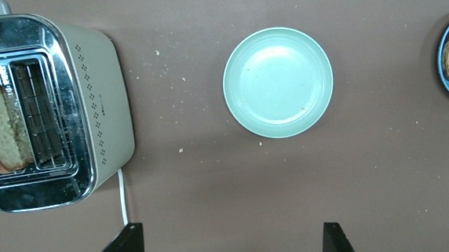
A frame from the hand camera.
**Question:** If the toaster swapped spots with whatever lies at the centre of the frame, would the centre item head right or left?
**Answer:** Left

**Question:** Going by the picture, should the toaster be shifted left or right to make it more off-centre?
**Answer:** Left

